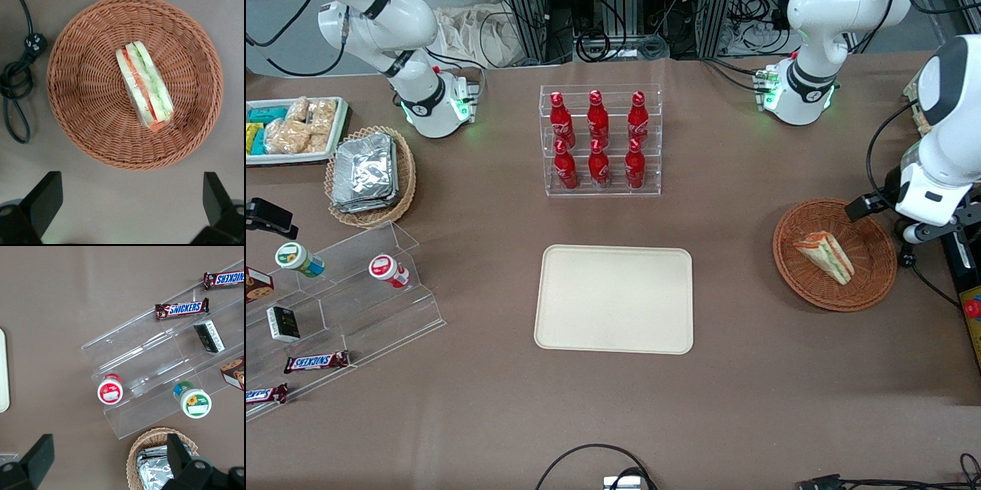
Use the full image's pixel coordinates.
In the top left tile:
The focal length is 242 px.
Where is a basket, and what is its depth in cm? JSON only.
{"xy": [89, 132], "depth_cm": 44.9}
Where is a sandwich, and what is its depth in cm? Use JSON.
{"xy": [145, 85], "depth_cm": 35.2}
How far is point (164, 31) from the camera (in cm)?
40.7
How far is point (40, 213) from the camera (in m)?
0.12
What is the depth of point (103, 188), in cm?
51.5
